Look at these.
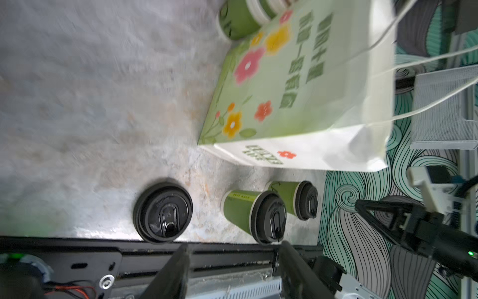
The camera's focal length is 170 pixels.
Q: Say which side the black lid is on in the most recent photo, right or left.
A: left
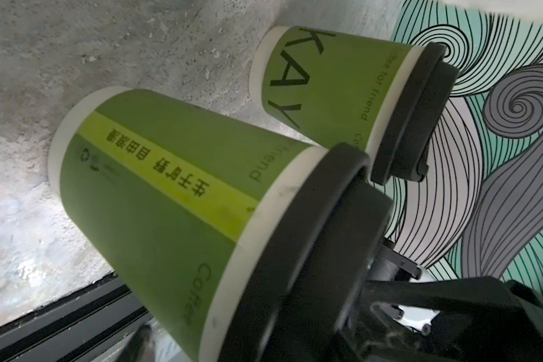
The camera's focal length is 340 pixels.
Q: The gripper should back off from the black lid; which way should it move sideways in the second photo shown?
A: left
